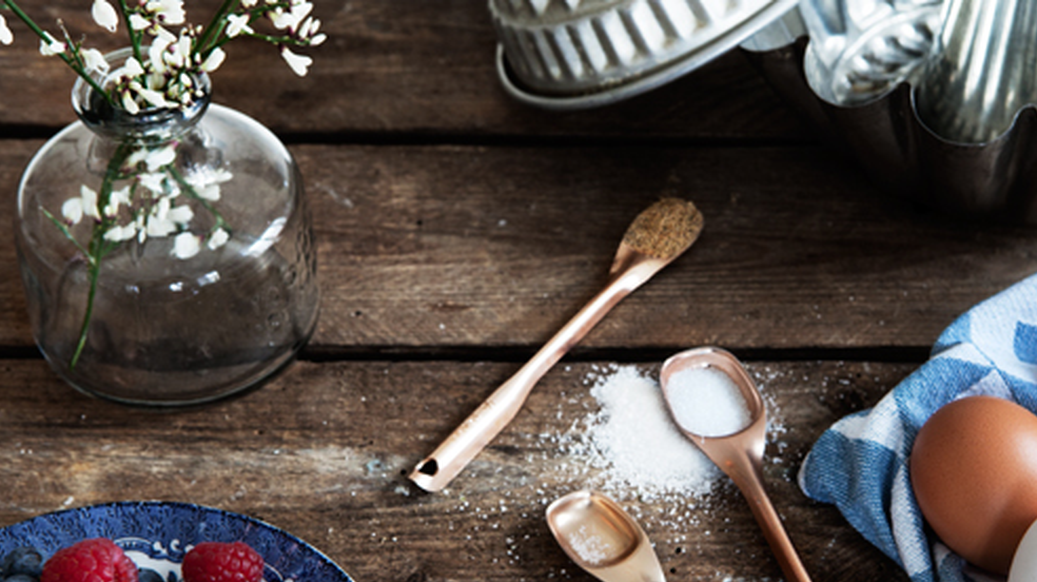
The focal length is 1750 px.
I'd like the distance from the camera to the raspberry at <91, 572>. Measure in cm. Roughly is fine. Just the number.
46
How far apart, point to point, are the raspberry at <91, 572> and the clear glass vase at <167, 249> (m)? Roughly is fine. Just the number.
0.12
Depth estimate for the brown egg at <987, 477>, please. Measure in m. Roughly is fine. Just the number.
0.49
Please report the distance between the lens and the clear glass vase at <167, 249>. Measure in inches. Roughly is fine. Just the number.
21
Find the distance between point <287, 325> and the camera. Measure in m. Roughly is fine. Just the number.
0.57
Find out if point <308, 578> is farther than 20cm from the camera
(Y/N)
Y
